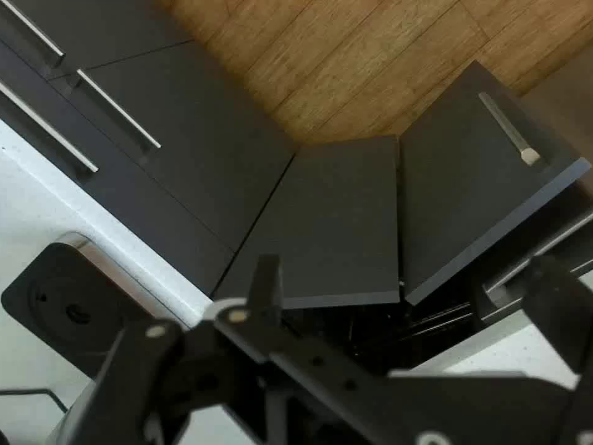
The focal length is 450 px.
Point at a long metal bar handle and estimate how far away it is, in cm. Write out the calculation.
Position in the image: (81, 73)
Edges: (77, 70), (160, 148)
Span in the image = sqrt((160 - 77)^2 + (148 - 70)^2) = 114 px
Physical span ≈ 18.9 cm
Depth = focal length * physical span / span in the image = 450 * 18.9 / 114 = 74.6 cm
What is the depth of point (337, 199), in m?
0.961
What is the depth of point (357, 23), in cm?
127.5
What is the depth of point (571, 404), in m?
0.078
